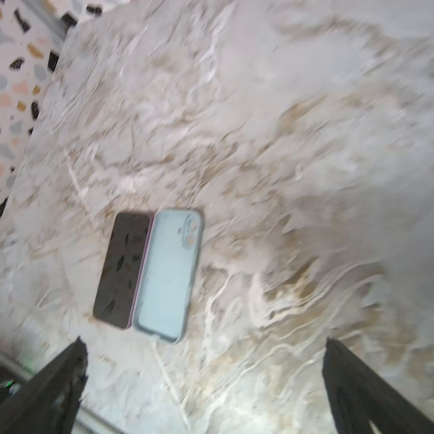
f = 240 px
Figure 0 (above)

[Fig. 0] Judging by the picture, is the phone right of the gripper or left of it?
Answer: Left.
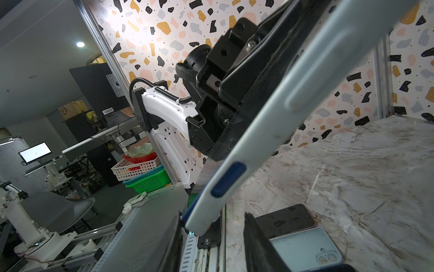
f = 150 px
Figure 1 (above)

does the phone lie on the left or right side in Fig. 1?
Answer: Right.
